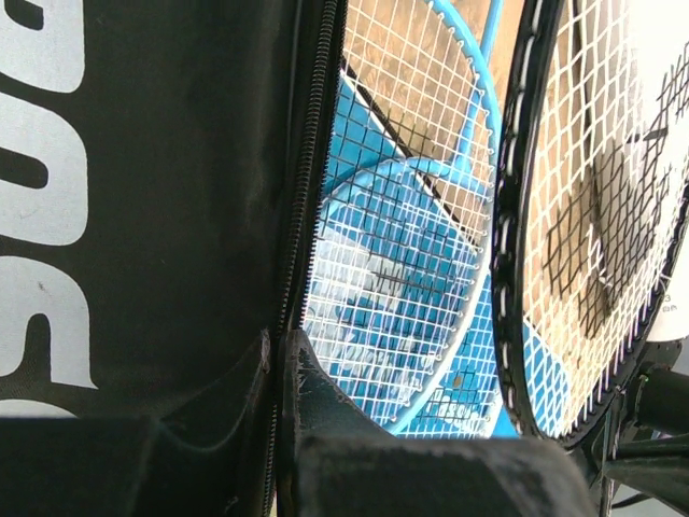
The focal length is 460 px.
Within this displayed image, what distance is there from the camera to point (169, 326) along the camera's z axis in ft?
0.606

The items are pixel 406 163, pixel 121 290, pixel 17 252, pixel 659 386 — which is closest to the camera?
pixel 17 252

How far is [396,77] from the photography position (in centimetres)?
24.1

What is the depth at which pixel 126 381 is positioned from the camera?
17.8 centimetres

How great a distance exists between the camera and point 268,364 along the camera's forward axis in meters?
0.114

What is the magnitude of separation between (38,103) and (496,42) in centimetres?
25.3

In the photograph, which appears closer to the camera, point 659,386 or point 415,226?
point 415,226

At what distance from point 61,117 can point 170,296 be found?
0.076 meters

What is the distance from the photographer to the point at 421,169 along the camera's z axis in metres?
0.257

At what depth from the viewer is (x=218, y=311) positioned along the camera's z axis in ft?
0.634

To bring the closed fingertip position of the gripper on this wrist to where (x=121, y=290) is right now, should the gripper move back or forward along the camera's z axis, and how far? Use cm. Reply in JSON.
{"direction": "forward", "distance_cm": 2.6}

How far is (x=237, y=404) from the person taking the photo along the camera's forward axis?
3.41 inches

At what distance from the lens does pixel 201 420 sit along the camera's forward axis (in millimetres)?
77

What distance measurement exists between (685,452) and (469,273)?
15.3cm

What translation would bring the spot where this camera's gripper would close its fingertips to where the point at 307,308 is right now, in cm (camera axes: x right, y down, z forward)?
(0.0, -0.2, 7.6)

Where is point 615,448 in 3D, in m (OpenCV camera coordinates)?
(0.170, 0.120, 0.301)

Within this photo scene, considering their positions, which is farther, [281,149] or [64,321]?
[281,149]

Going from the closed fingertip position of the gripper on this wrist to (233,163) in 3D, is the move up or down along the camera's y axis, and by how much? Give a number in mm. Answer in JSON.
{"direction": "up", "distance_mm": 65}

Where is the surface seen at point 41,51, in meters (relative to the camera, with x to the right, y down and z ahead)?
(-0.099, -0.068, 0.144)

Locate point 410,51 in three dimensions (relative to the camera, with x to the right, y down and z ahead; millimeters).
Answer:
(34, -109, 246)

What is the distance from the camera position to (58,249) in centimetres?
15.9

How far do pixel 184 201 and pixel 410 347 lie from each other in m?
0.153

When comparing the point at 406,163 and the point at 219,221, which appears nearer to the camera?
the point at 219,221

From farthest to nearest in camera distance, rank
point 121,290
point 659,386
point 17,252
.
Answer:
point 659,386
point 121,290
point 17,252

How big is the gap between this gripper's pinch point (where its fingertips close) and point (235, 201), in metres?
0.070

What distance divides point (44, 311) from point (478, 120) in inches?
9.50

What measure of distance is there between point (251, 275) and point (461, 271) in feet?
0.476
